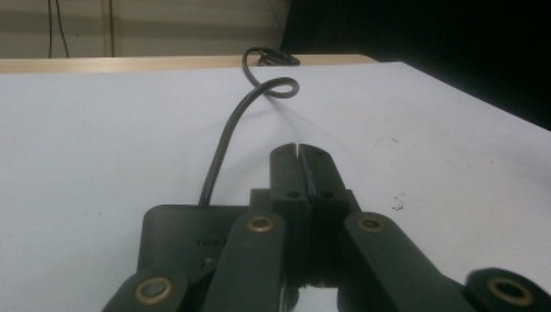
Please report the distance between the lens and point [165, 135]. [centimeters] Format: JSON
Answer: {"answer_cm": 30.6}
is point [55, 296] more distant from the lens than point [49, 141]
Format: JSON
Answer: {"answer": false}
What's the difference between how far point [545, 211] is and how far point [40, 270] is from the camera? [centimeters] Format: JSON
Answer: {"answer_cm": 16.3}
